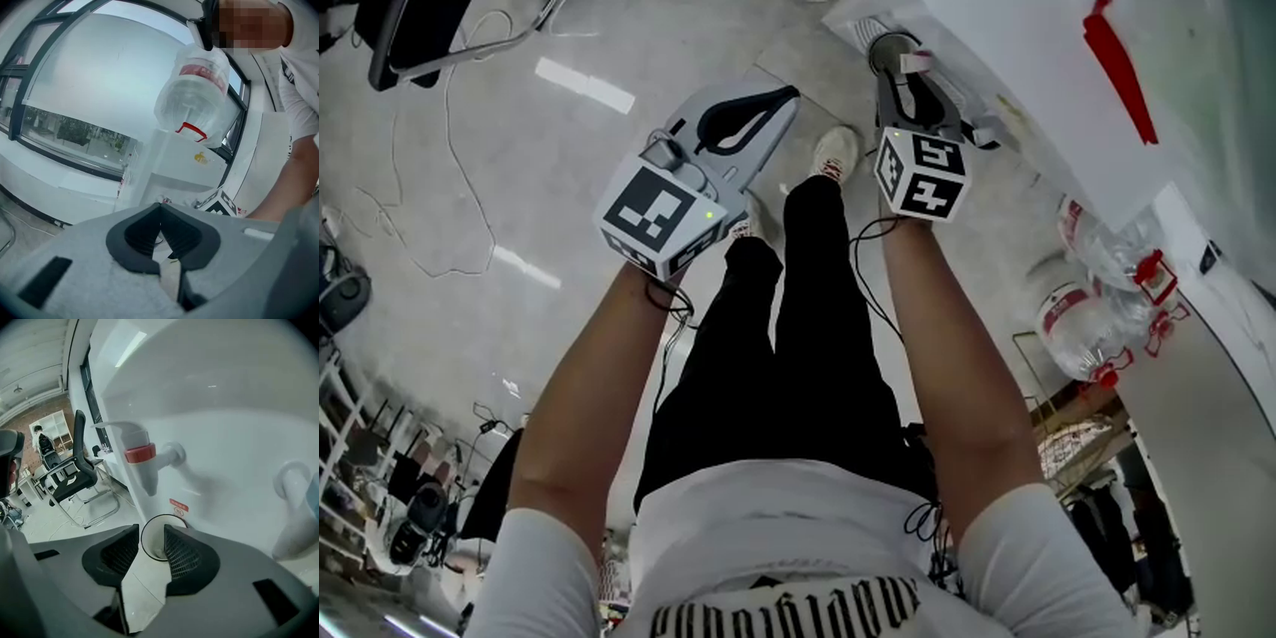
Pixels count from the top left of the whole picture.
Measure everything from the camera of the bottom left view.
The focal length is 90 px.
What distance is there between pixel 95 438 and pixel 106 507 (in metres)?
1.715

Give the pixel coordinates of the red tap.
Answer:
(139,454)

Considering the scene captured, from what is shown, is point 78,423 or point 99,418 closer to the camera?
point 78,423

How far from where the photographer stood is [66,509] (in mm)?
1018

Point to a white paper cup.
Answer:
(155, 537)

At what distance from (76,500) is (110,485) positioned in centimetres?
65.0

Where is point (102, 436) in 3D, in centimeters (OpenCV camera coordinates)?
(-128.4, -98.5, 180.7)

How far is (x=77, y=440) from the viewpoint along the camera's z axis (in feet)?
1.769

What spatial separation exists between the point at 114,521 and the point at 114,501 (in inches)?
13.14

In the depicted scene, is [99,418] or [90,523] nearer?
[90,523]

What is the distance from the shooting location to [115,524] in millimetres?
787

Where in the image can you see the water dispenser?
(229, 394)

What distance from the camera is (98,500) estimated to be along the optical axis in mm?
1133

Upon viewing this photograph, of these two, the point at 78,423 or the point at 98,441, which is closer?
the point at 78,423

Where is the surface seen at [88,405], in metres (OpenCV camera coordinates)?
(-1.517, -1.634, 1.415)

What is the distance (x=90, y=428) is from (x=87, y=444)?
0.481 metres

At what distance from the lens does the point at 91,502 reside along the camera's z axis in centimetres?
112.2

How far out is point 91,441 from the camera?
5.752 feet

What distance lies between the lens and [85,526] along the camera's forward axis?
0.740m

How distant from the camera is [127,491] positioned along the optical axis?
1227mm
